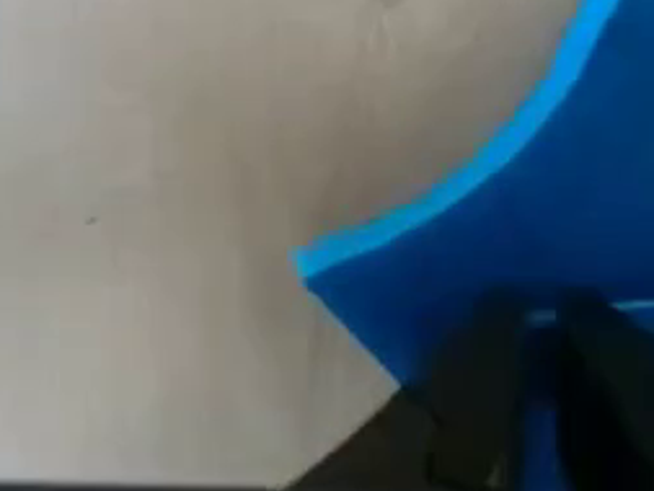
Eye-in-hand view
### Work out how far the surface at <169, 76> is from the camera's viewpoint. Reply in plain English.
11.2 centimeters from the camera.

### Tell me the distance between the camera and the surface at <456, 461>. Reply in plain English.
6.4 centimeters.

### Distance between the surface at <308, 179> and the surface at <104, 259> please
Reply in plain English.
My estimate is 2.9 centimeters.

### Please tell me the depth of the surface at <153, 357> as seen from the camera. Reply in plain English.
12.1 centimeters or so.

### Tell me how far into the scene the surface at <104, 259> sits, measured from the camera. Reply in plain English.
Roughly 11.7 centimeters.

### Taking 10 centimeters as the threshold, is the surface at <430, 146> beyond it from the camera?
Yes.

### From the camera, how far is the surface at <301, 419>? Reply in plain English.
12.7 centimeters or so.

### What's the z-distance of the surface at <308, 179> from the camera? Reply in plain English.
The surface at <308, 179> sits about 11.7 centimeters away.

